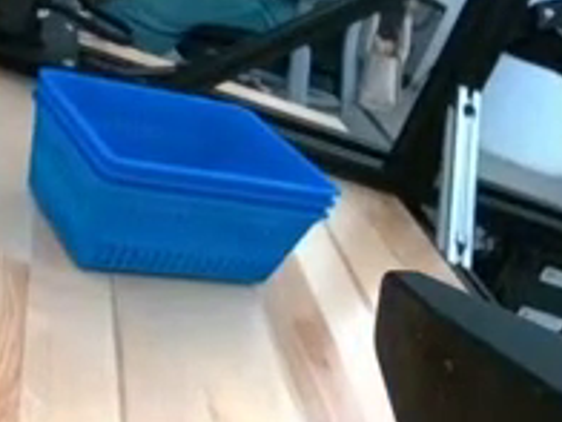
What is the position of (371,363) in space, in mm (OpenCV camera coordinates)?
(46, 84, 547)

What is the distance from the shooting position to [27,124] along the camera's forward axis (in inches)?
25.40

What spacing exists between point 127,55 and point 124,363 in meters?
0.453

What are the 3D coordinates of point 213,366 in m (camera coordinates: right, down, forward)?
(-0.035, 0.076, 0.470)

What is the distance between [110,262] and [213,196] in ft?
0.217

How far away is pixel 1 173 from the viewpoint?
1.814 feet

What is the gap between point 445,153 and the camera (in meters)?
0.831

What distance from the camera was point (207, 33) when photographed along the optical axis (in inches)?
115.13

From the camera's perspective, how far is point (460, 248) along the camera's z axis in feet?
2.628

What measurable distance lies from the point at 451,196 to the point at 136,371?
44.2cm

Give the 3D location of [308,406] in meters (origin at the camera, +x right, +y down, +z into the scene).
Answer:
(0.010, 0.095, 0.478)

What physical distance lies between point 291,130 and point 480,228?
200 mm

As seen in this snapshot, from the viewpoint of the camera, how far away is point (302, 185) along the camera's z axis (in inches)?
20.92

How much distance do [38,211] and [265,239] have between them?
0.432ft

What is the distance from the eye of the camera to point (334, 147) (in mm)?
876

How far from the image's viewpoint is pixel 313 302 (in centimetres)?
59.0

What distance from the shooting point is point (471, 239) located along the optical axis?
0.807 meters
